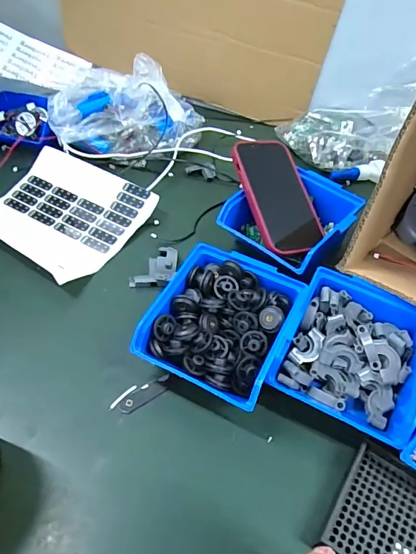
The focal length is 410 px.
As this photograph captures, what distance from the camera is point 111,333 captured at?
1.422 ft

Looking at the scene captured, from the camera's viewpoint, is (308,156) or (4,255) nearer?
(4,255)

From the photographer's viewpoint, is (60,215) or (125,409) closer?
(125,409)

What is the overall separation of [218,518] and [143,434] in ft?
0.295

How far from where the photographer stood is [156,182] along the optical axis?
1.862ft

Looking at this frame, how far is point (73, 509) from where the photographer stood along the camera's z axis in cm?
32.1

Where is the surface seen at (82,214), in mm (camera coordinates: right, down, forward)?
(-161, -81, 533)

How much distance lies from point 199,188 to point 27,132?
263 mm

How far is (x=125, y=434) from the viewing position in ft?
1.179

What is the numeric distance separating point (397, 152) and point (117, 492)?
35.2 cm

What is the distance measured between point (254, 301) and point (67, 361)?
0.194m

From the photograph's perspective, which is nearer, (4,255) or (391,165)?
(391,165)

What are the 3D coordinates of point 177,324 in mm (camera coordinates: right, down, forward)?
(-27, 43, 377)

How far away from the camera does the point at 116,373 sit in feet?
1.321

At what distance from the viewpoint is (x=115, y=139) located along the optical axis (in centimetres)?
61.1

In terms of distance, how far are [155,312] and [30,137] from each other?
392 millimetres

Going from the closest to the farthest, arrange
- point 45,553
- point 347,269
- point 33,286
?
point 45,553 < point 347,269 < point 33,286

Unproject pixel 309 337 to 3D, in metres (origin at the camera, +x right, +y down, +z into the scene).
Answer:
(0.095, 0.057, 0.387)

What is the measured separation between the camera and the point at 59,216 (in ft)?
1.759

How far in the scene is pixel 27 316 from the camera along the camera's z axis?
1.444 ft

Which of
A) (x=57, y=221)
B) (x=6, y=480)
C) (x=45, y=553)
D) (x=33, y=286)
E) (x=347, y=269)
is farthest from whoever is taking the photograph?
(x=57, y=221)

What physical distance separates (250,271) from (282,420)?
13.9 cm

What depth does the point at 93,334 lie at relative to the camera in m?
0.433
